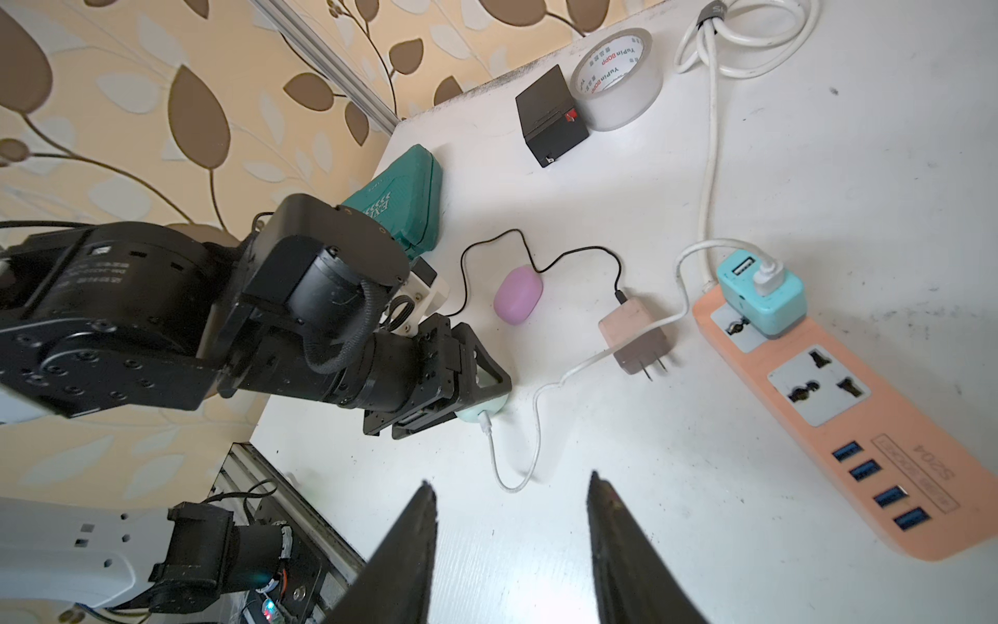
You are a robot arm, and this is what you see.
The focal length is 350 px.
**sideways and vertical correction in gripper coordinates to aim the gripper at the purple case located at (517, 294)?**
Right by 0.8 cm, down by 6.7 cm

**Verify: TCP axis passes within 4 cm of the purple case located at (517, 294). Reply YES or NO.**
NO

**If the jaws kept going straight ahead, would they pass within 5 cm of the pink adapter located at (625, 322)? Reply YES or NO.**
NO

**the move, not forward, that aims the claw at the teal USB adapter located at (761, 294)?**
Right by 13.8 cm, up by 0.7 cm

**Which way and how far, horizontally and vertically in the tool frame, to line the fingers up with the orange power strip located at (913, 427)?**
Right by 19.9 cm, down by 3.9 cm

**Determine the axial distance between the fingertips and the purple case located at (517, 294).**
27.3 cm

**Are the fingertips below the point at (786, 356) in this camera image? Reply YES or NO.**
YES

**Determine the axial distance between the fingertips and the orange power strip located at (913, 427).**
6.8 cm

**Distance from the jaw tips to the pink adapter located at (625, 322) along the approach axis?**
18.7 cm

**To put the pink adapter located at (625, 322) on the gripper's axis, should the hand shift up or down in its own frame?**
Down

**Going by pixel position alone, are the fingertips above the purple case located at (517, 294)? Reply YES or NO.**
NO

